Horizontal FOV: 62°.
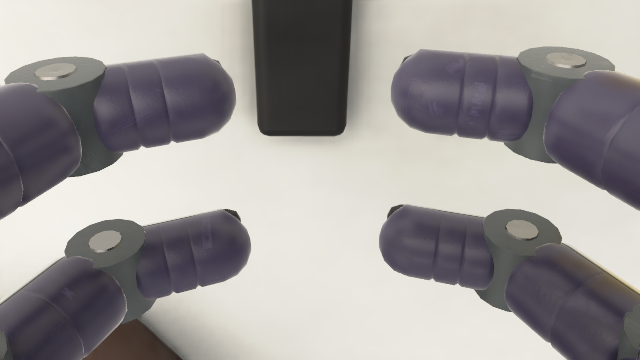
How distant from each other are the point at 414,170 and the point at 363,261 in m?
0.06

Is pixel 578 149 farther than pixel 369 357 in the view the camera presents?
No

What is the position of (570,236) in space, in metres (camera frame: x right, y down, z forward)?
(0.124, 0.028, 0.265)

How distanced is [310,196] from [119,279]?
12.7 centimetres

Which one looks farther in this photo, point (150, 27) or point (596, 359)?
point (150, 27)

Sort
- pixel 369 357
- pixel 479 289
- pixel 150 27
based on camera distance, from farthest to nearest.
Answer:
pixel 369 357, pixel 150 27, pixel 479 289

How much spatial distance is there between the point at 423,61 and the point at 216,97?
0.149 feet

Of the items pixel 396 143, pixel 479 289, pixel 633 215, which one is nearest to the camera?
pixel 479 289

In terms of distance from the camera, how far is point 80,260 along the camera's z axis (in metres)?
0.13

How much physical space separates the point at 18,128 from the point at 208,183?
14.6 cm

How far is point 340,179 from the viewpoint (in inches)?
9.51

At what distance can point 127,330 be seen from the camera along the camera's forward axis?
10.57 inches

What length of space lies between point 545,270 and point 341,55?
0.353ft

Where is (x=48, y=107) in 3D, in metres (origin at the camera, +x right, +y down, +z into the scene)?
(-0.051, -0.014, 0.099)

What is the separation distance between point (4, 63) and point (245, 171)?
0.10 meters

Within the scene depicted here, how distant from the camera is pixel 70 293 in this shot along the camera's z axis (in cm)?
11.8

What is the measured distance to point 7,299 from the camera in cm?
11.6

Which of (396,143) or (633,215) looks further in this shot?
(633,215)

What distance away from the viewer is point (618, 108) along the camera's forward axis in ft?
0.31

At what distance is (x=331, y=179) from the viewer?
0.792 ft

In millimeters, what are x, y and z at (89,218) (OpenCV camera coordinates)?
(-107, 18, 248)

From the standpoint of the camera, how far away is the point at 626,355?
10.5 centimetres

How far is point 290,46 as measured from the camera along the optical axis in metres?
0.19
